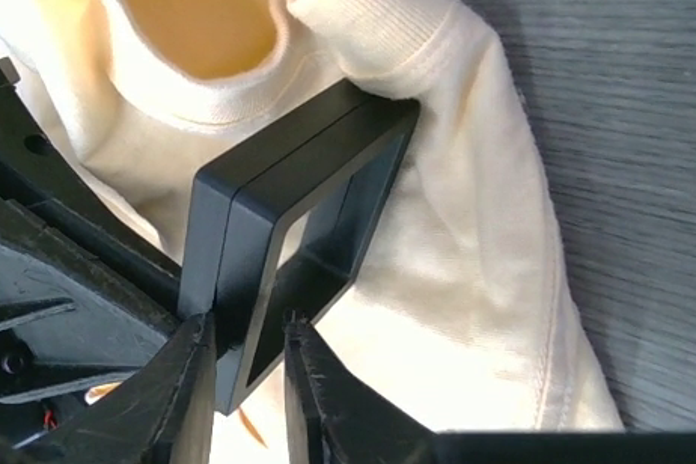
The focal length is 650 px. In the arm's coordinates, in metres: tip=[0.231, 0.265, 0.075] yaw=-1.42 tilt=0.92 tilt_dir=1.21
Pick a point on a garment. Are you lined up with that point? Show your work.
Garment: pixel (180, 8)
Where the gripper would land if it went straight down: (395, 261)
Error right in the picture ≈ -0.043 m
Error up in the picture ≈ 0.065 m
Picture right, in the arm's axes = (cos(yaw), sin(yaw)) = (cos(-1.42), sin(-1.42)) = (0.150, -0.989)
Picture up, in the arm's axes = (-sin(yaw), cos(yaw)) = (0.989, 0.150)
Move = error right × picture right + error up × picture up = -0.043 × (0.150, -0.989) + 0.065 × (0.989, 0.150) = (0.058, 0.052) m
Goal = tip + move = (0.231, 0.265) + (0.058, 0.052) = (0.289, 0.317) m
Length of the move = √(0.058² + 0.052²) = 0.078 m
Lined up (within 0.02 m)? 0.078 ≥ 0.02, so no
